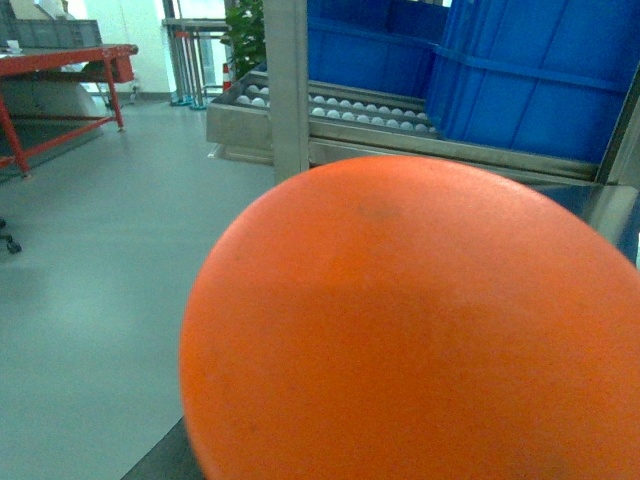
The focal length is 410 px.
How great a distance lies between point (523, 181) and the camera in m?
0.748

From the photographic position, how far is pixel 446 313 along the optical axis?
0.208 ft

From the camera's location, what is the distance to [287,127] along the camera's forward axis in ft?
2.326

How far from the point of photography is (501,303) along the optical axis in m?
0.064

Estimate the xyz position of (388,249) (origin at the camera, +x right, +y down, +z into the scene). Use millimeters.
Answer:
(11, 0, 70)

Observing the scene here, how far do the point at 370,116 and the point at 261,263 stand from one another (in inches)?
40.11

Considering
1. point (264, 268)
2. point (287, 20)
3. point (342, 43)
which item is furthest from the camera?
point (342, 43)

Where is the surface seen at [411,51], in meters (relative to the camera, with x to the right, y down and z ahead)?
(0.244, -0.577, 1.164)

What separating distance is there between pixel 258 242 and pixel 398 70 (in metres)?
1.258

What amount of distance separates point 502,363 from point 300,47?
2.218 ft

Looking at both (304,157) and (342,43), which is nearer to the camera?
(304,157)

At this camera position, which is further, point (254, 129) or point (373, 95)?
point (373, 95)

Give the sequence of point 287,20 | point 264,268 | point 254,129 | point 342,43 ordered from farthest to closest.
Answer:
point 342,43, point 254,129, point 287,20, point 264,268

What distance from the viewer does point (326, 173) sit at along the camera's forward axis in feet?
0.276

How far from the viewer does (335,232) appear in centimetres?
7.4

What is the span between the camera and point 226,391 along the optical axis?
2.39 inches

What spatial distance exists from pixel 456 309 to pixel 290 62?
669mm

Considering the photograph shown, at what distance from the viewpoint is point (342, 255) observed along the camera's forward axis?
7.0 cm

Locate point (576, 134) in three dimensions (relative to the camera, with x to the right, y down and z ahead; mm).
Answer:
(500, -232, 801)

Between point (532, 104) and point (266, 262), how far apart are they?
2.853 feet

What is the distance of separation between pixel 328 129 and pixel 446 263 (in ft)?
2.414

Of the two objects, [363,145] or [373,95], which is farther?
[373,95]

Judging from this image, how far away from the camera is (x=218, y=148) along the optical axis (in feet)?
2.705
